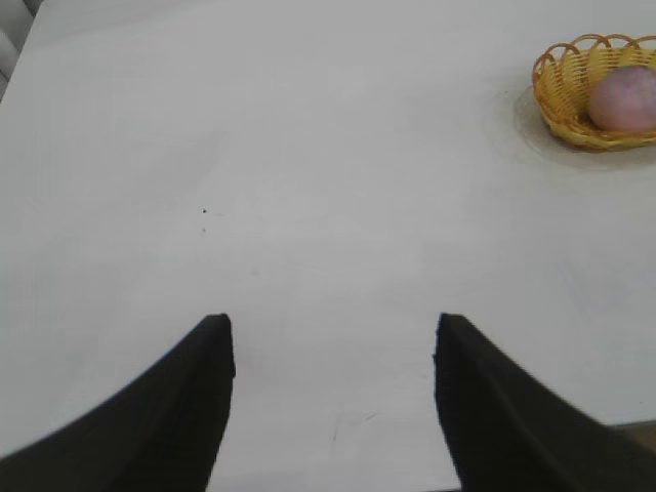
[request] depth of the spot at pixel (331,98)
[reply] 507 mm
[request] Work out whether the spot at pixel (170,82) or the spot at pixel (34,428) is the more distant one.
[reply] The spot at pixel (170,82)
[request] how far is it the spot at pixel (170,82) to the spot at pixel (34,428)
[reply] 331 mm
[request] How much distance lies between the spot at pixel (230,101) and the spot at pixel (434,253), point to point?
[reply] 247 mm
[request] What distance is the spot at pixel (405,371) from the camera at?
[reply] 353 mm
